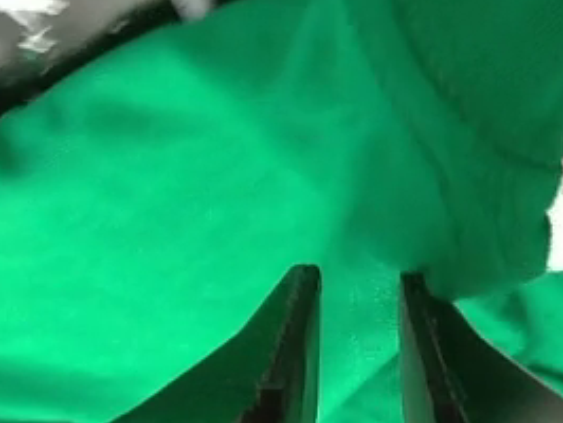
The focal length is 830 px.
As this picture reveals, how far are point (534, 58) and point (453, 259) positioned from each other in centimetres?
4.2

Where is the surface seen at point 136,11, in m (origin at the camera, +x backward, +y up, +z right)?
(-0.149, 0.035, -0.025)

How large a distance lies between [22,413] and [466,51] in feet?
0.809

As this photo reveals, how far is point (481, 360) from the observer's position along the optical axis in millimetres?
99

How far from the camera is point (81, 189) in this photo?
0.590ft

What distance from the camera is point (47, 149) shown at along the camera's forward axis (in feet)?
0.565

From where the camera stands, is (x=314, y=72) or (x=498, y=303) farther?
(x=498, y=303)

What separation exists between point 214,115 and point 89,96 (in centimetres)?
2.6

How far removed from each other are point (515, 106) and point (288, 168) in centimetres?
4.8

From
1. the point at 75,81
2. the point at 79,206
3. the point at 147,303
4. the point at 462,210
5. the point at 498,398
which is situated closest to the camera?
the point at 498,398

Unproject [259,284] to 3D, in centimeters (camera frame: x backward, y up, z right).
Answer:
(-19.6, -1.7, -0.5)

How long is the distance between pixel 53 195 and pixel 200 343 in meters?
0.069

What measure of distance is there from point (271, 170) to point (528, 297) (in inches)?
2.40

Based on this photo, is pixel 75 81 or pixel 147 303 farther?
pixel 147 303

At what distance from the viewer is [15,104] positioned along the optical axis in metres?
0.183

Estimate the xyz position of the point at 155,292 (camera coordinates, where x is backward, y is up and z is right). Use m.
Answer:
(-0.217, -0.021, -0.032)

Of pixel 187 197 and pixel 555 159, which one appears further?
pixel 187 197

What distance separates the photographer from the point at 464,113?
0.418 feet

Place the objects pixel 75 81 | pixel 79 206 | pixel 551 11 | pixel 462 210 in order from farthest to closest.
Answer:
pixel 79 206 > pixel 75 81 > pixel 462 210 > pixel 551 11

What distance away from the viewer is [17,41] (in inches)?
6.53

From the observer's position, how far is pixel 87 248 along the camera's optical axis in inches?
8.05

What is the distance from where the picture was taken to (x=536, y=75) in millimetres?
121

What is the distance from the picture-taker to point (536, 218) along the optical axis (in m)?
0.138
